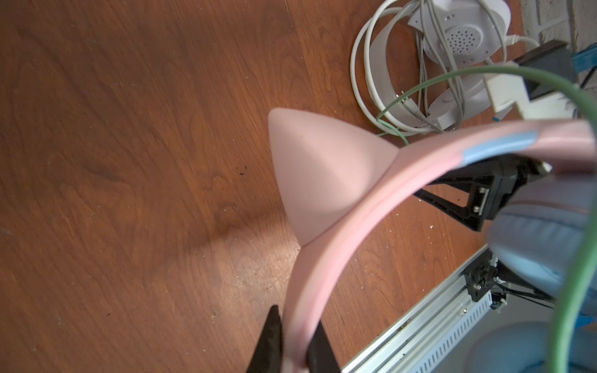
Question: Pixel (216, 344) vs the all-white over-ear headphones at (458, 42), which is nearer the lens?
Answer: pixel (216, 344)

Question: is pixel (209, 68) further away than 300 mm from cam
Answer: no

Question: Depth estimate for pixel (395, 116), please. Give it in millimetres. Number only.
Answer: 290

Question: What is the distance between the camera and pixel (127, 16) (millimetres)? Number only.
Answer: 197

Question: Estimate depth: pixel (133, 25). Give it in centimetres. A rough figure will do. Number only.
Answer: 20

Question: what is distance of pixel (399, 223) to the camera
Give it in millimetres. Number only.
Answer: 348

